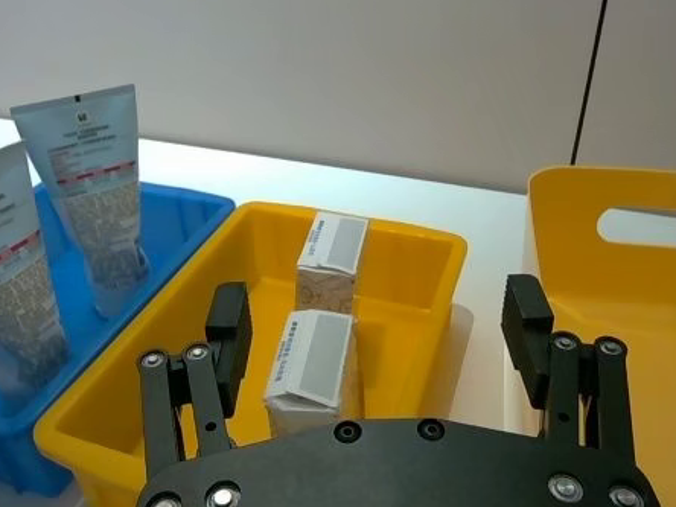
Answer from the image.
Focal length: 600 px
Query: What is the direct line distance between the point at (547, 367) and the point at (475, 506)? I need it in cm. Answer in a sentence.
Result: It comes to 5.7 centimetres.
Query: Estimate the distance between the camera and the point at (261, 419). I need it in cm. Tell me briefly.
Result: Estimated at 38.2 centimetres.
Query: Where along the depth axis is the point at (302, 34), counting from the camera? I need it in cm. Tell me briefly.
Result: 57.6 centimetres or so.
Query: What is the distance between the camera and the point at (602, 267)? I need it in cm. Answer in a sentence.
Result: The depth is 44.3 centimetres.
Query: What is the distance between the camera and the point at (522, 154)? I need it in cm. Answer in a sentence.
Result: I'd say 57.7 centimetres.
